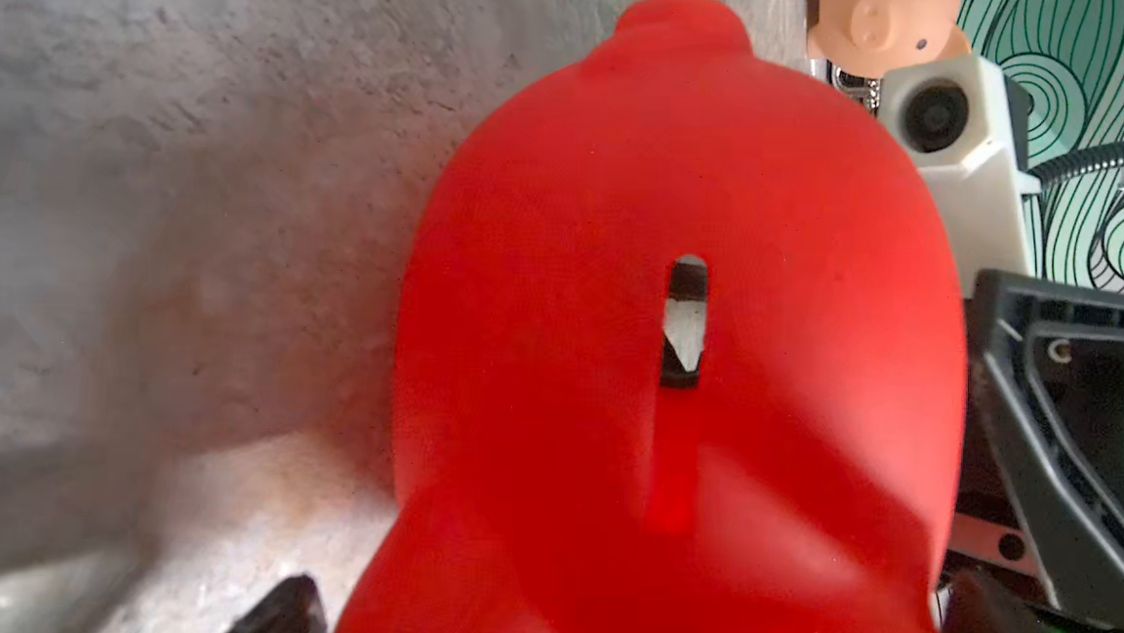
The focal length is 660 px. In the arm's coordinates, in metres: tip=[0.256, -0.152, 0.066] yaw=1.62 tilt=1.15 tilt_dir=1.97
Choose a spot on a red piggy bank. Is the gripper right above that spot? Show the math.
Red piggy bank: pixel (648, 581)
Going straight down, the gripper lands at: (328, 497)
Gap right in the picture: about -0.014 m (measured parallel to the ground, though from here the point appears right of the landing spot)
Gap up in the picture: about 0.015 m (measured parallel to the ground, though from here the point appears below the landing spot)
Picture right, in the arm's axes = (cos(yaw), sin(yaw)) = (cos(1.62), sin(1.62)) = (-0.049, 0.999)
Picture up, in the arm's axes = (-sin(yaw), cos(yaw)) = (-0.999, -0.049)
Move = gap right * picture right + gap up * picture up = -0.014 * (-0.049, 0.999) + 0.015 * (-0.999, -0.049) = (-0.014, -0.015) m
Target = tip + move = (0.256, -0.152) + (-0.014, -0.015) = (0.242, -0.167) m
Length of the move = sqrt((-0.014)^2 + (-0.015)^2) = 0.021 m
Lined up (within 0.02 m)? 0.021 >= 0.02, so no
